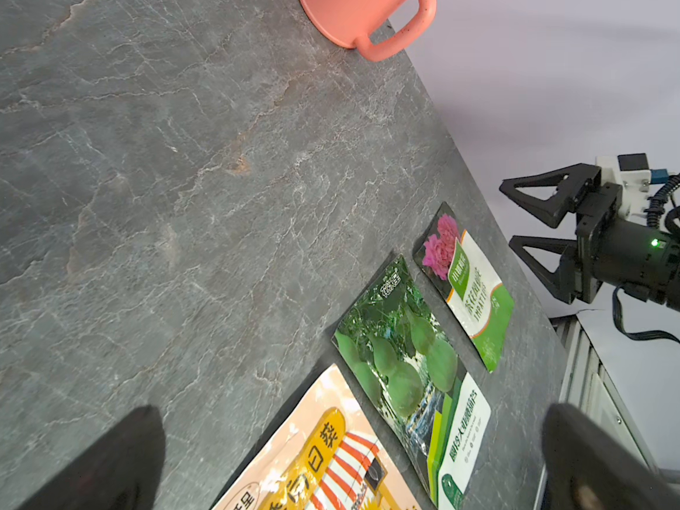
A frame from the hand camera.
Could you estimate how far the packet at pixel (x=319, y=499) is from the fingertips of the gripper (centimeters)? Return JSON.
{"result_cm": 19.3}

